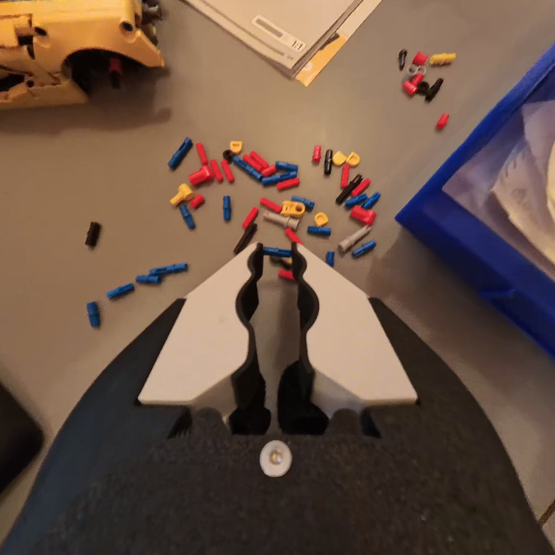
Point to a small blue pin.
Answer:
(277,251)

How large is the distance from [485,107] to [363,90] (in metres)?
0.087

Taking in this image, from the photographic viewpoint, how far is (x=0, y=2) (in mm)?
148

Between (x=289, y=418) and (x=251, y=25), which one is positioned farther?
(x=251, y=25)

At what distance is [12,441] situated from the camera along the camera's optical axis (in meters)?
0.154

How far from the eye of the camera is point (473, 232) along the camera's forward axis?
0.414 feet

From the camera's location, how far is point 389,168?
7.21 inches

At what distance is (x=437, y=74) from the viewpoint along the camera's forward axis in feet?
0.624

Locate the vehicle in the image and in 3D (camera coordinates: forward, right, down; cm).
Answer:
[48,34], at (15.0, -12.9, -13.7)

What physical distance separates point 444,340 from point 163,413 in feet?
0.559

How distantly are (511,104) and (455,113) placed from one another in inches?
5.19

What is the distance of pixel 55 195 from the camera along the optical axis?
185 mm

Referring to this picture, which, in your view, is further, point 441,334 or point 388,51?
point 388,51

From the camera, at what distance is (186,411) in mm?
63

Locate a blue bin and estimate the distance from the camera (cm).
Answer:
(500, 248), 12.5 cm

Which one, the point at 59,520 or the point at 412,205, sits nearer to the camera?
the point at 59,520

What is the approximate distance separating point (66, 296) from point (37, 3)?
0.166 m

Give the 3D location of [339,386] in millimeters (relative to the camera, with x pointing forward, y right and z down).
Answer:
(66, 15, 27)

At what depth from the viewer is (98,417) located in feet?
0.200

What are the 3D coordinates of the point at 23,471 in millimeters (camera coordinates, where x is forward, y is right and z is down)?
(165, -153, 117)
